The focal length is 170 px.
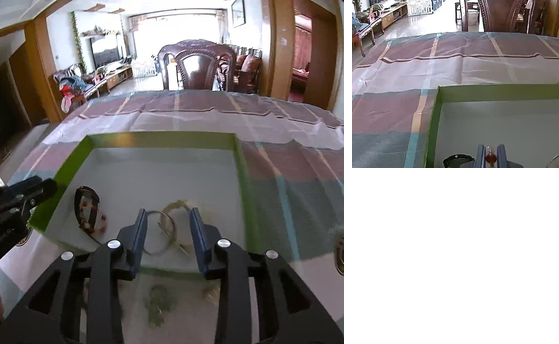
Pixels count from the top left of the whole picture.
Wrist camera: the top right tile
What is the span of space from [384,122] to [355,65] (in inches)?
99.62

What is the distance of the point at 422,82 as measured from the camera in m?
0.41

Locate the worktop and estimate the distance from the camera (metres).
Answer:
(377, 124), 0.312 metres

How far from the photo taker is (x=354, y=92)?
1.341 ft

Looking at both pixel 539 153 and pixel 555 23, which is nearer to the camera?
pixel 539 153

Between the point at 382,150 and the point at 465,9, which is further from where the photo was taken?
the point at 465,9

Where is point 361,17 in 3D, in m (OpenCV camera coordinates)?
(-1.811, -1.270, 2.711)

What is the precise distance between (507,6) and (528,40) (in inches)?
14.91

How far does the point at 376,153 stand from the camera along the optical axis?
0.841 ft

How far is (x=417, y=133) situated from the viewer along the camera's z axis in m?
0.29

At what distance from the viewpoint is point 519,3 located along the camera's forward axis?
0.84m

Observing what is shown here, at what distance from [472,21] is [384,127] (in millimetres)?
2780

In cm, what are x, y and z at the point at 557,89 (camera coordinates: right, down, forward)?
(17.0, 0.5, 25.4)

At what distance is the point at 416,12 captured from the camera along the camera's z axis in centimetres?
443.6

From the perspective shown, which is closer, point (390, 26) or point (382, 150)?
point (382, 150)

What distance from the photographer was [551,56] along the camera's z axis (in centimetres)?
49.0

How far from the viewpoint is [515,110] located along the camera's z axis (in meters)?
0.28

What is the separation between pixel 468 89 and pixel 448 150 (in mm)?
97
